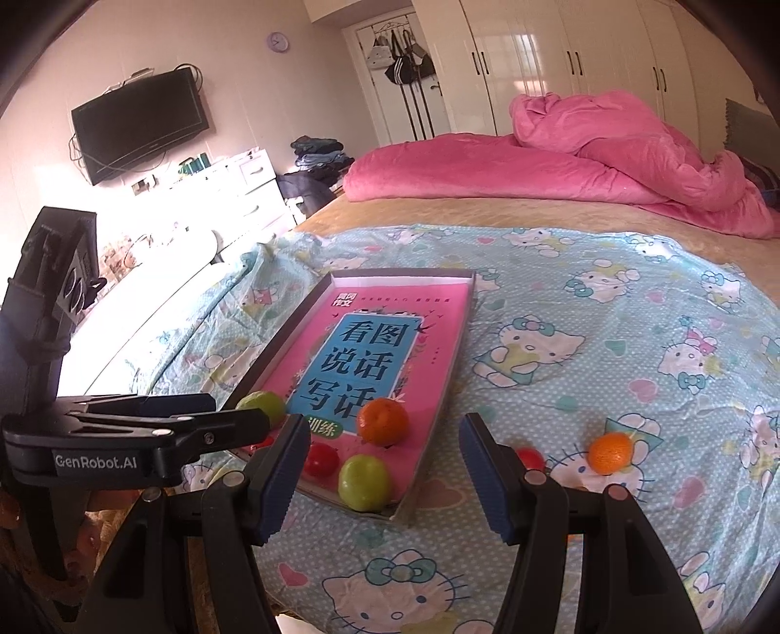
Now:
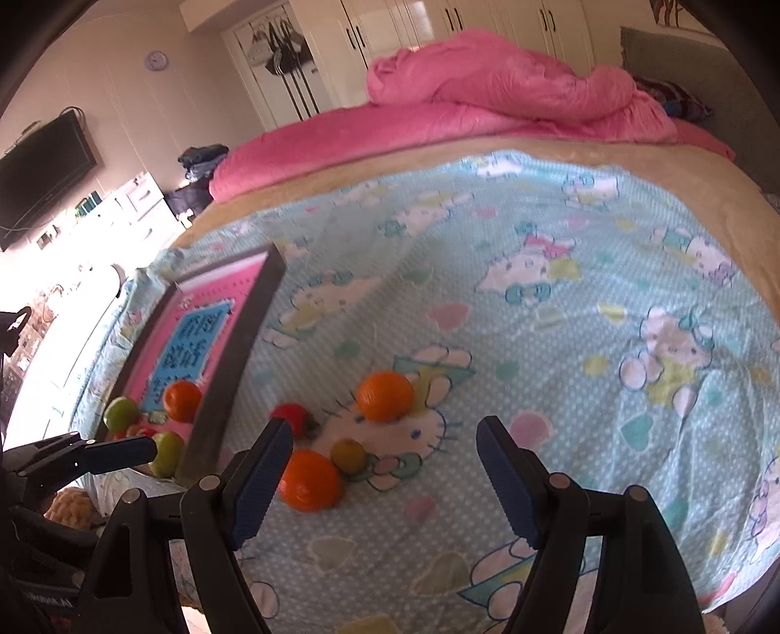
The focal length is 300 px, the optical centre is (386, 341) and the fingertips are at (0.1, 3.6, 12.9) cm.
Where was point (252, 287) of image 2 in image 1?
[460, 313]
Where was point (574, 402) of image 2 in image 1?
[717, 472]
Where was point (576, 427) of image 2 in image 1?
[717, 489]
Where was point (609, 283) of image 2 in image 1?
[737, 383]
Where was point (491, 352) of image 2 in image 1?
[672, 426]
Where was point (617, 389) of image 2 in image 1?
[738, 466]
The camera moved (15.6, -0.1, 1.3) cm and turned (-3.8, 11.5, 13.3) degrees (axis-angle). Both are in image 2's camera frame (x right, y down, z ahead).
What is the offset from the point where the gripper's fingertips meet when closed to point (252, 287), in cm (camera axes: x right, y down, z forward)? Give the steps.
In image 1: (460, 313)
Lens distortion: too large to triangulate
Depth ~ 29.9 cm
Right of the camera ~ -14.6 cm
Down from the camera ~ -5.9 cm
From the fingertips = (right, down, depth) - fingertips = (-14.6, -5.9, 29.9) - (0.1, 3.6, 12.9) = (-14.7, -9.5, 17.0) cm
If I closed now, would that point be between the fingertips? no
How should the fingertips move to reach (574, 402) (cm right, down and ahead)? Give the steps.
In image 1: (717, 472)
Lens distortion: too large to triangulate
Depth ~ 16.2 cm
Right of the camera ~ 12.0 cm
Down from the camera ~ 3.9 cm
From the fingertips = (right, down, depth) - fingertips = (12.0, 3.9, 16.2) - (0.1, 3.6, 12.9) = (11.9, 0.3, 3.3) cm
If I closed now, would that point be between the fingertips? no
